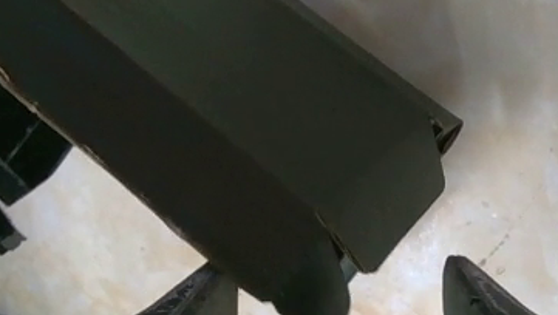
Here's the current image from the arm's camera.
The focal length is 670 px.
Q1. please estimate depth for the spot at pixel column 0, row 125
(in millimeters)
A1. Around 235 mm.

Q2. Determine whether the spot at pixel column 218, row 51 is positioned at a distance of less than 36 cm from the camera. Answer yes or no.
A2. yes

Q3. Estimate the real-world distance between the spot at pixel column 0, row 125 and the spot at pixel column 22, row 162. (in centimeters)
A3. Straight line: 1.6 cm.

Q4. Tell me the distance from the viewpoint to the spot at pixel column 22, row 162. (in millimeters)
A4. About 245 mm.

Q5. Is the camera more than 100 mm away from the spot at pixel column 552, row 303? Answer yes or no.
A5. yes

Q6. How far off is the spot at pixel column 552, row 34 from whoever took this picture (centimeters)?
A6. The spot at pixel column 552, row 34 sits about 21.4 cm away.

